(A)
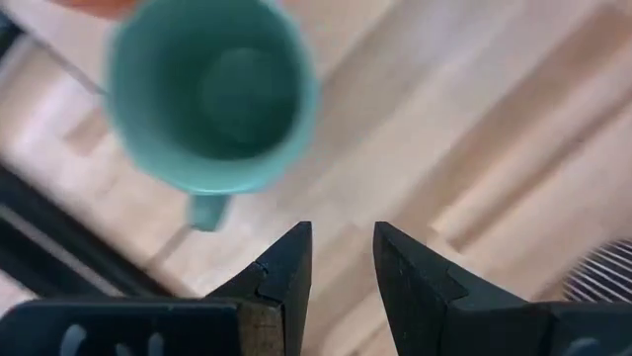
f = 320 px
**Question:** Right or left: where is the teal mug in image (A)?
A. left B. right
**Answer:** A

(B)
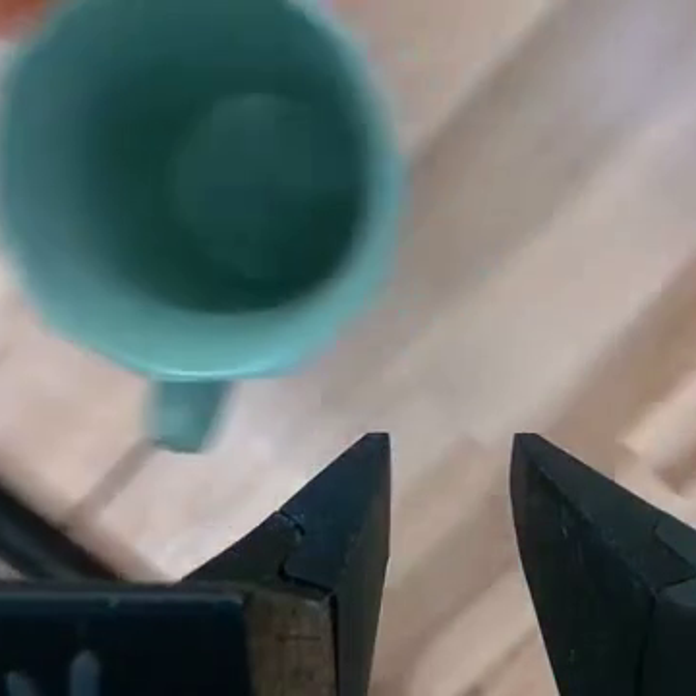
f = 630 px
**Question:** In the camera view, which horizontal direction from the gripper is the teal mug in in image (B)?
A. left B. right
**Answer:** A

